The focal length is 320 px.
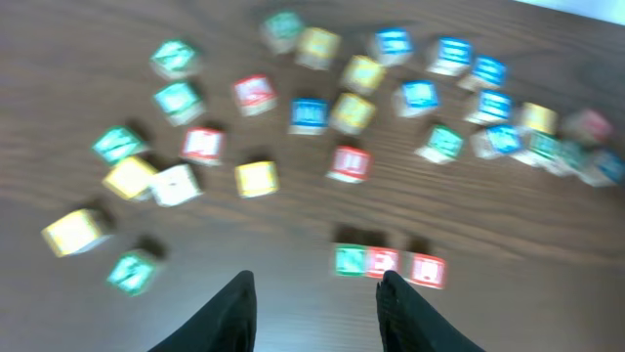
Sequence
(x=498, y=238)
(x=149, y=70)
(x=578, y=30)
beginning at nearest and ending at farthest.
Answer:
(x=149, y=70)
(x=498, y=238)
(x=578, y=30)

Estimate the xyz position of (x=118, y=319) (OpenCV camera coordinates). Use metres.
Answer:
(-0.189, 0.138, 0.303)

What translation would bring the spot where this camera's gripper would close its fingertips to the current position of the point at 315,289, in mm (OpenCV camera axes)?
(2, 86, 240)

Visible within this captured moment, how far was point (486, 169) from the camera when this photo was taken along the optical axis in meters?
0.388

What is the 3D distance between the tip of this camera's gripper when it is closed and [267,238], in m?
0.248

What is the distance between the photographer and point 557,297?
0.376 metres

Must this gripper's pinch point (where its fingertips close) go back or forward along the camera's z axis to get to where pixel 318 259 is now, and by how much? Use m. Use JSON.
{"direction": "forward", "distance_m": 0.245}

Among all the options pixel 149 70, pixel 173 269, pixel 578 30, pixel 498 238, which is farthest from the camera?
pixel 578 30

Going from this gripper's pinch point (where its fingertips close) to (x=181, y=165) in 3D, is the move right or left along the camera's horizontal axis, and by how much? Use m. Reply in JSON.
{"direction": "left", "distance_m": 0.128}

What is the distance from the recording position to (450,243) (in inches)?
14.42

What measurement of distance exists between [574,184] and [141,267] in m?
0.511

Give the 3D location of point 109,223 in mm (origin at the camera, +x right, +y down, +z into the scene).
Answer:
(-205, 47, 315)

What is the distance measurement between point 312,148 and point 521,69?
30.7cm

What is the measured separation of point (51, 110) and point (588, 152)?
25.17 inches

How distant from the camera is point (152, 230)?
0.320 m

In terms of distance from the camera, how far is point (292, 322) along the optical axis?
0.327m

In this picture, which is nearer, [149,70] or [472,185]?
[149,70]

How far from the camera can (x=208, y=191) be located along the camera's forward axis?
0.334m

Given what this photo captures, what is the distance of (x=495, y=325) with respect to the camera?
36.0 cm

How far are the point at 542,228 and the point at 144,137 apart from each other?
0.475 m

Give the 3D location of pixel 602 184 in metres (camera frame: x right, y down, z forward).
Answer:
(0.375, 0.010, 0.411)

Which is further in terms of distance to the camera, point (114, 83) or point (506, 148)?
point (506, 148)

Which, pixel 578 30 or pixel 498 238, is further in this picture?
pixel 578 30

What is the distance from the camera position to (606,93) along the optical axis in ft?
1.429

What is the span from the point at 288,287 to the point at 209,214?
11.2 cm

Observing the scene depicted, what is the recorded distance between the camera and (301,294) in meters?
0.332

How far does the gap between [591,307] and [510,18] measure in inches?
15.15
